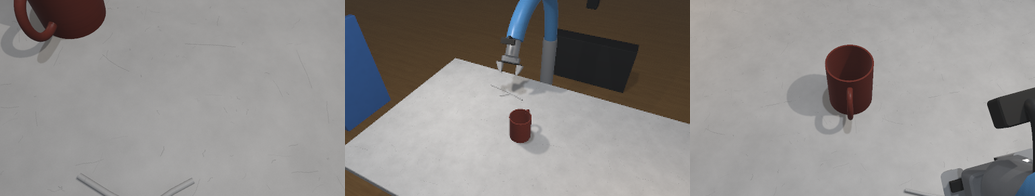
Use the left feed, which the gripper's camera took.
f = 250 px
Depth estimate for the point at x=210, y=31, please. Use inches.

Its depth is about 12.8 inches.

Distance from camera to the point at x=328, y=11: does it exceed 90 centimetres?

No

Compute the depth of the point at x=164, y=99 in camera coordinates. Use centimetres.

28.3 centimetres from the camera.

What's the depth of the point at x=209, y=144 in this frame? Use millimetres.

It's about 265 millimetres away.

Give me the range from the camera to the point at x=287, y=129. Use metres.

Looks like 0.279 metres.

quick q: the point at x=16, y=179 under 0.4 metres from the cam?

Yes

